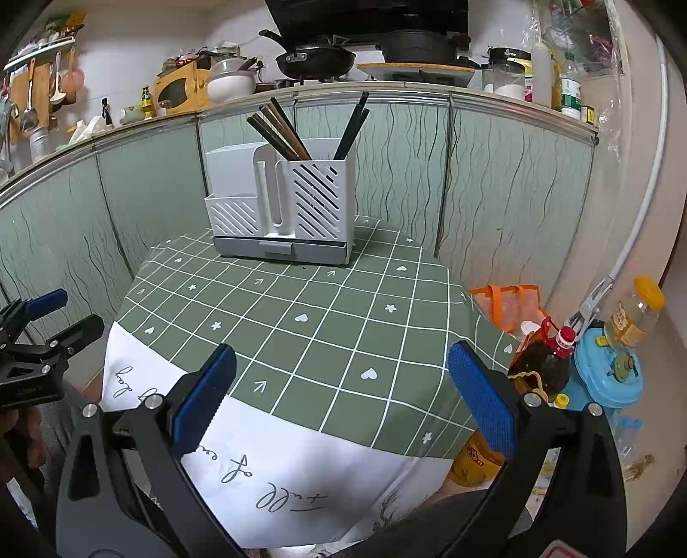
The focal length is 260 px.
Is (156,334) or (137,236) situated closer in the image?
(156,334)

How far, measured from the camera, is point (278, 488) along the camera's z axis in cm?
15.5

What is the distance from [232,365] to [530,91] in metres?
0.888

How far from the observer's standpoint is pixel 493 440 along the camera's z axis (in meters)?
0.064

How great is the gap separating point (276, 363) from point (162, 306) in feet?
0.714

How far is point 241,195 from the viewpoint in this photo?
39.2cm

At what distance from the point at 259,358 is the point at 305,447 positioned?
0.112 meters

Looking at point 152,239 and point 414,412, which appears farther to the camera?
point 152,239

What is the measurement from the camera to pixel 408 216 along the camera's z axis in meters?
0.748

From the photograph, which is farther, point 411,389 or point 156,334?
point 156,334

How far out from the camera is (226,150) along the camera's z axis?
35.9cm

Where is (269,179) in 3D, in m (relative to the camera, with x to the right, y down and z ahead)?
(-0.103, -0.137, 0.358)

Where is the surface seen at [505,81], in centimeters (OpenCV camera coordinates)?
(45.9, -53.6, 47.7)

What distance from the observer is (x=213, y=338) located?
0.286 m

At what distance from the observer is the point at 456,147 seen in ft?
1.902

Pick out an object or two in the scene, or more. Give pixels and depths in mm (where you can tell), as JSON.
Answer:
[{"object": "orange bag", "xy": [511, 305], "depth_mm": 616}, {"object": "jar", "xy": [636, 313]}, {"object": "blue container", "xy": [610, 374]}]

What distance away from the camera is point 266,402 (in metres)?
0.222

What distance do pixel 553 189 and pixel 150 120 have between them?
1266 mm
